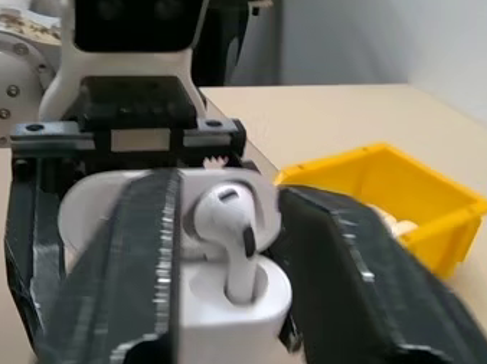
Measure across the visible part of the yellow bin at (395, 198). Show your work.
Real size ≈ 13.4 cm
Edges: (324, 158), (472, 243)
Size in pixels = sqrt((472 - 324)^2 + (243 - 158)^2) = 171 px
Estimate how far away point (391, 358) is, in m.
0.06
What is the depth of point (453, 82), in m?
0.87
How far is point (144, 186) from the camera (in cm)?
8.5
